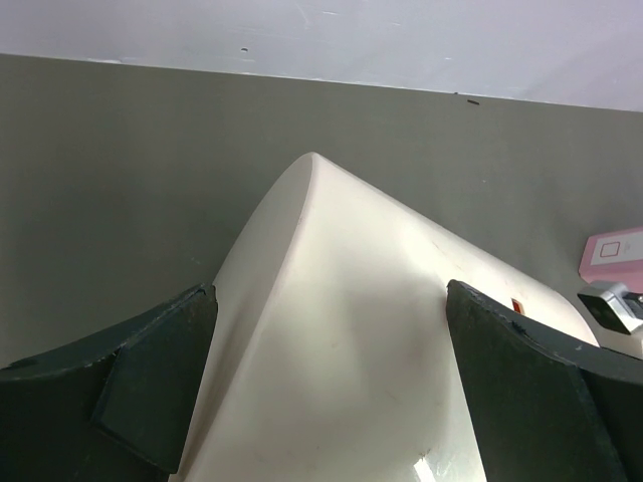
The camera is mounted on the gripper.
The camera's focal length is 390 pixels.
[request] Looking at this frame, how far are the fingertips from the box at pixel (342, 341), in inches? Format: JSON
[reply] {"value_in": 1.2}
